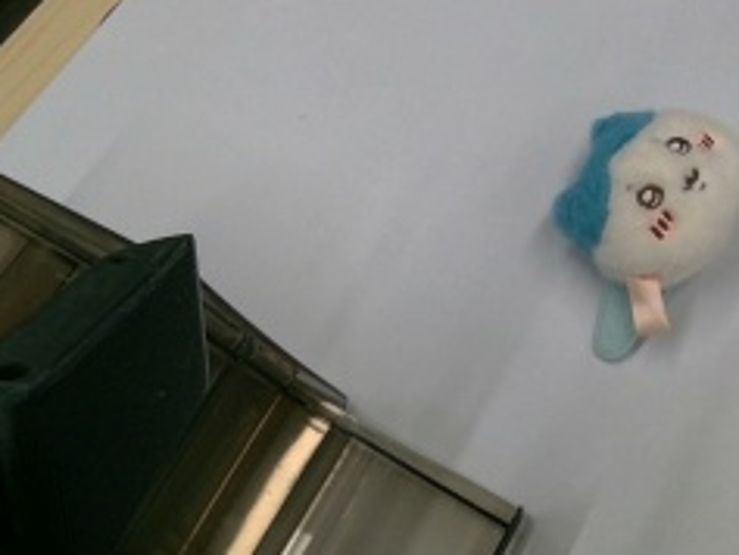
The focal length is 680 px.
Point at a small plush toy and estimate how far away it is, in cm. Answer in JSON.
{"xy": [647, 207], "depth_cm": 21.1}
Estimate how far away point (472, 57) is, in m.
0.298
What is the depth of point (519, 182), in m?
0.264
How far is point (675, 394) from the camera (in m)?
0.216
